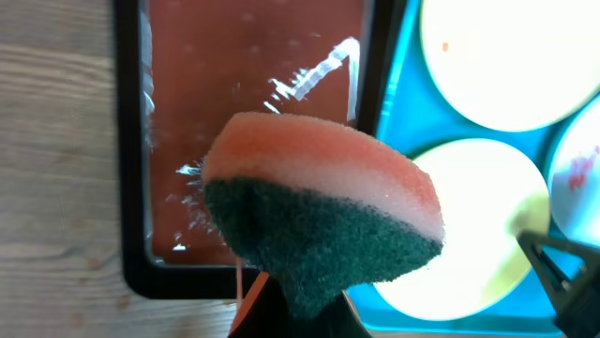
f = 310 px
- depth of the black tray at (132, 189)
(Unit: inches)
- Looks like 9.9 inches.
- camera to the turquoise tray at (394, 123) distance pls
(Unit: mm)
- Its depth is about 270 millimetres.
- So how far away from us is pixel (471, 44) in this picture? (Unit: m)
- That's 0.258 metres.
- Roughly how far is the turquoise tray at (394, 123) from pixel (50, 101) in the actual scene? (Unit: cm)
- They're about 28.0 centimetres apart.
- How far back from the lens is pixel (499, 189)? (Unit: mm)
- About 299 millimetres.
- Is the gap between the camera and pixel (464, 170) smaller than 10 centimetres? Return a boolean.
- false
